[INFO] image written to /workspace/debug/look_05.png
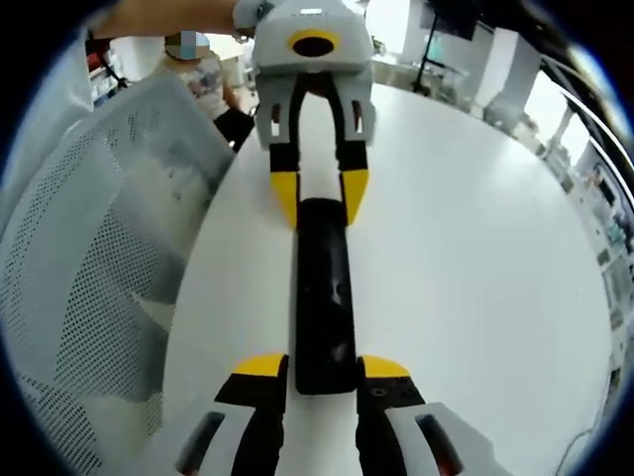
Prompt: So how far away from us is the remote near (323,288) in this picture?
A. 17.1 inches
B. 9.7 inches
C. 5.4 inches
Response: C. 5.4 inches

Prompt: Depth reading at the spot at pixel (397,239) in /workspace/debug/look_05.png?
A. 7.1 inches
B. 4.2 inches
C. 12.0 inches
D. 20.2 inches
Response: A. 7.1 inches

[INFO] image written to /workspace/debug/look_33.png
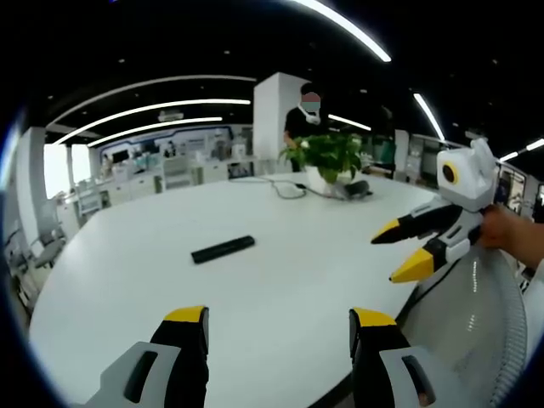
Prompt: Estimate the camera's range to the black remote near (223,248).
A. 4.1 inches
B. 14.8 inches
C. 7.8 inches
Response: B. 14.8 inches

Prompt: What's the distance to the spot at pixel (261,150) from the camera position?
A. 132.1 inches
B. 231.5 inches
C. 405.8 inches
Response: A. 132.1 inches

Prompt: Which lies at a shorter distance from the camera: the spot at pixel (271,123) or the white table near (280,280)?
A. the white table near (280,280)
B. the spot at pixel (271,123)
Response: A. the white table near (280,280)

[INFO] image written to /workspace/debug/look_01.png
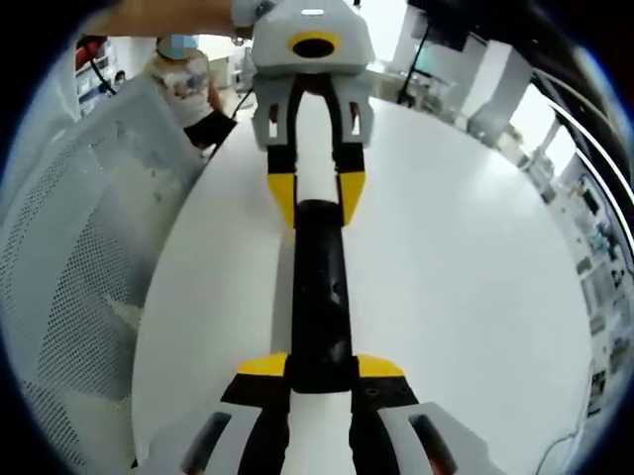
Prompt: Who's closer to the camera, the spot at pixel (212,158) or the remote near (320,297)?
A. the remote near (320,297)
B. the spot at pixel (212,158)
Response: A. the remote near (320,297)

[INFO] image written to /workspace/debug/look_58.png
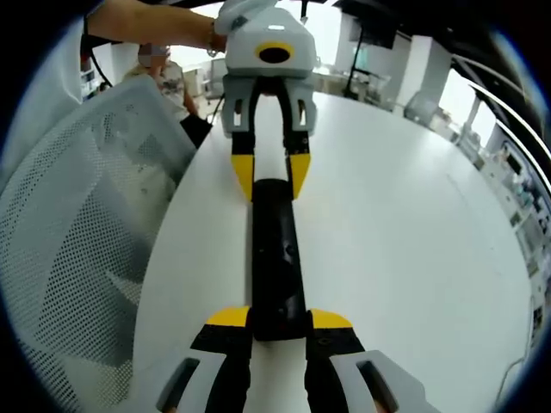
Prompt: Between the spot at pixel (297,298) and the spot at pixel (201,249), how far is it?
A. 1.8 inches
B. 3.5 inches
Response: B. 3.5 inches

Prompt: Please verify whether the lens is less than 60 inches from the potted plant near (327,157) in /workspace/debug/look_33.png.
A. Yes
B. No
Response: A. Yes

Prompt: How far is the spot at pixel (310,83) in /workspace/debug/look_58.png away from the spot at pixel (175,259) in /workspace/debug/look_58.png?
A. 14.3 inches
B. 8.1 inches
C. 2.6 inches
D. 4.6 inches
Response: B. 8.1 inches

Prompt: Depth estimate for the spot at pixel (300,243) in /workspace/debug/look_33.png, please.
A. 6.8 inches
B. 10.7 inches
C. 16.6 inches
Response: C. 16.6 inches

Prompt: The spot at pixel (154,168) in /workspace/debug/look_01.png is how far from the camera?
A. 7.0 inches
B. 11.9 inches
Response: A. 7.0 inches

